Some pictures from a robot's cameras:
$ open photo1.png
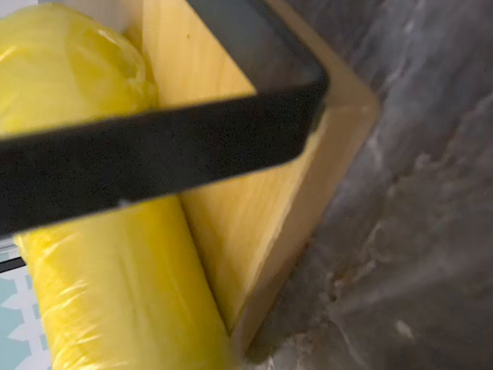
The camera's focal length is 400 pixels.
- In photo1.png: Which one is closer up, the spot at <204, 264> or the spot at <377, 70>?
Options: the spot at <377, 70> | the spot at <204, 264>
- the spot at <377, 70>
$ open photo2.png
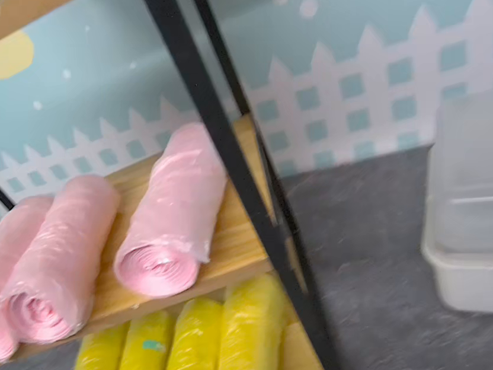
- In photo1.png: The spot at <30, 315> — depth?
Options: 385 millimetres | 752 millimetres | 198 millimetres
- 752 millimetres
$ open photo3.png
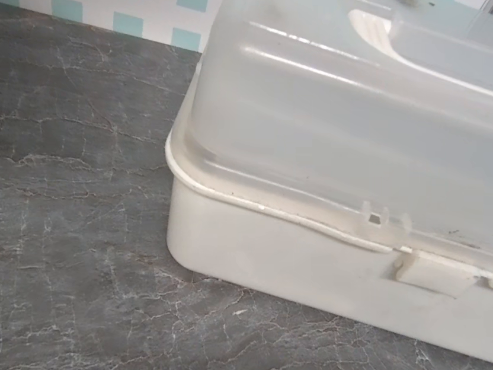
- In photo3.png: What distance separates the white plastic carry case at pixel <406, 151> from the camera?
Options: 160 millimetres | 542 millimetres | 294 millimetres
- 160 millimetres
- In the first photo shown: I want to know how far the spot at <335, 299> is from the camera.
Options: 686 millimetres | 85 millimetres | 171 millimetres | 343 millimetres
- 85 millimetres
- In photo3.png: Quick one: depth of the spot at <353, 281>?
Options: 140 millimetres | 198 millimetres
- 198 millimetres
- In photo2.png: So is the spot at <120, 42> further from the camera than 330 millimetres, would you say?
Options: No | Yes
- Yes
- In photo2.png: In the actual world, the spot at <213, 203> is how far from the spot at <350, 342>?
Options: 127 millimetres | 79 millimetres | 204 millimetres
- 204 millimetres
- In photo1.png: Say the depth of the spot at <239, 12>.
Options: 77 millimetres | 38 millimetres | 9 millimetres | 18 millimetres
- 77 millimetres
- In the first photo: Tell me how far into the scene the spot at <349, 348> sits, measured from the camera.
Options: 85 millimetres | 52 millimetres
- 85 millimetres
